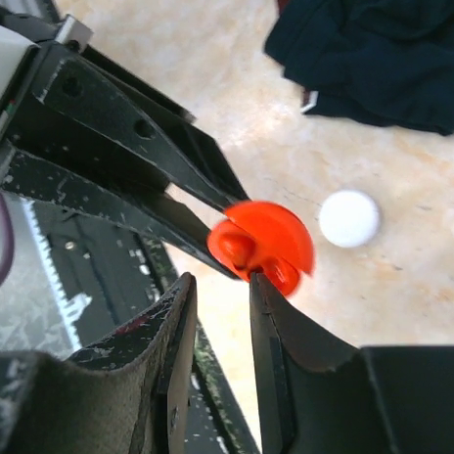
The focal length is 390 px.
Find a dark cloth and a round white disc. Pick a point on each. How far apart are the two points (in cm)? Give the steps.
Dark cloth: pixel (387, 57), depth ≈ 29.0 cm
Round white disc: pixel (348, 214), depth ≈ 31.5 cm
Difference across the image ≈ 12.2 cm
Depth difference = 31.5 − 29.0 = 2.5 cm
Distance = √(difference across the image² + depth difference²) = √(12.2² + 2.5²) = 12.5 cm
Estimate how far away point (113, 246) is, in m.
0.422
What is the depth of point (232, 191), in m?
0.198
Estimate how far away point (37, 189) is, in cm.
16.2
